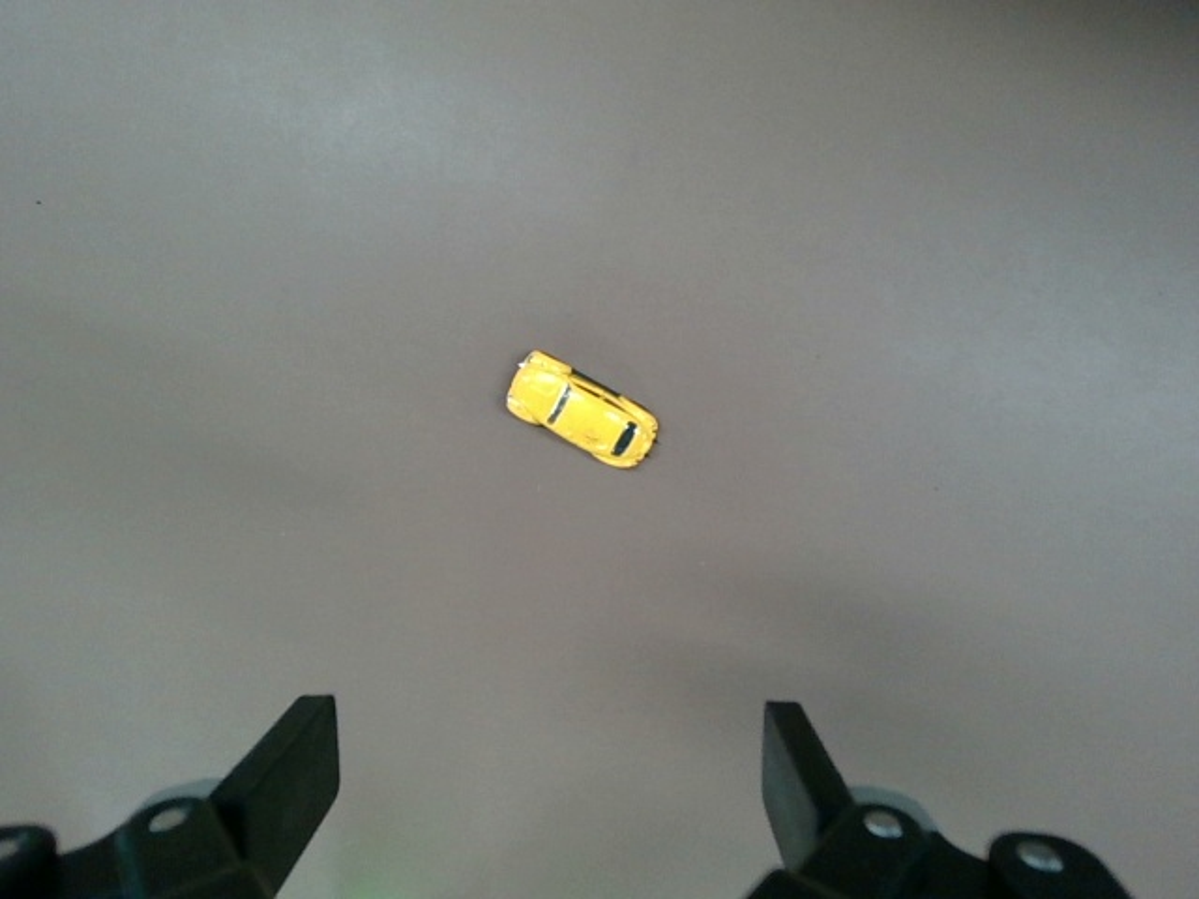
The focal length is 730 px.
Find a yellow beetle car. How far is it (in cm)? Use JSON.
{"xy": [555, 397], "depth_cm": 49.3}
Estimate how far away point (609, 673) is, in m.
0.555
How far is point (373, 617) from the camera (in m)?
0.554
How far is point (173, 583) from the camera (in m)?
0.555
